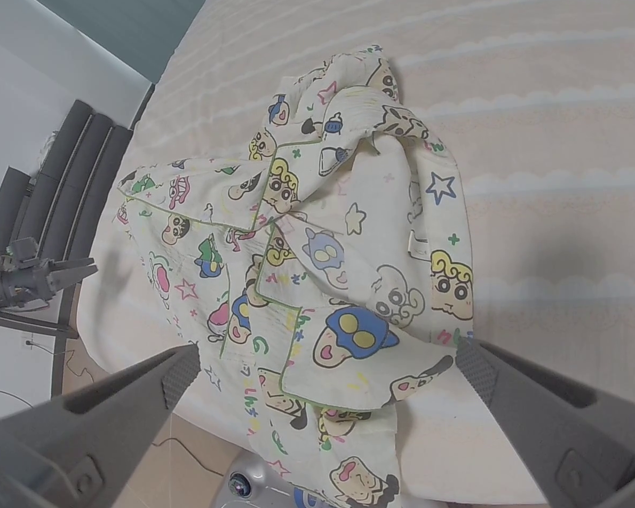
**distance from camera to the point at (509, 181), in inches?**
6.8

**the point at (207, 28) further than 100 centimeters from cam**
No

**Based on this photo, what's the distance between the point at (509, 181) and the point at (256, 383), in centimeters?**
26.3

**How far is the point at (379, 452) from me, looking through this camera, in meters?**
0.152

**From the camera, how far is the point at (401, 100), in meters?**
0.231

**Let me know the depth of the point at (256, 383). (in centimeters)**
23.5

